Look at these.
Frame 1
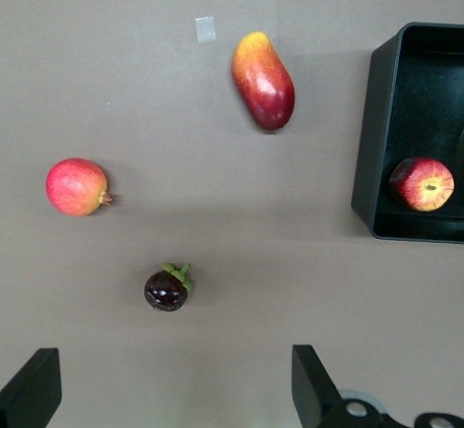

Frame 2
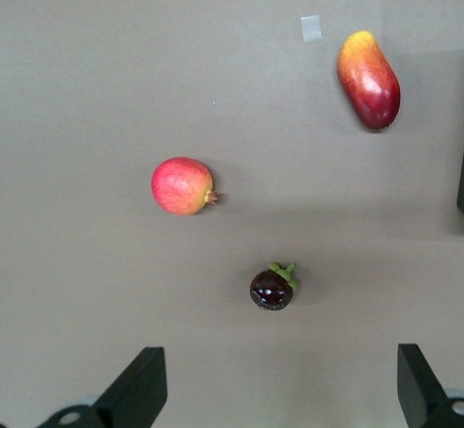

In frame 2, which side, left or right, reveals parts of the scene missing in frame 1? Left.
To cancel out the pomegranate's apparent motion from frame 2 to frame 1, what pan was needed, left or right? Left.
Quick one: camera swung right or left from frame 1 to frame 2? Left.
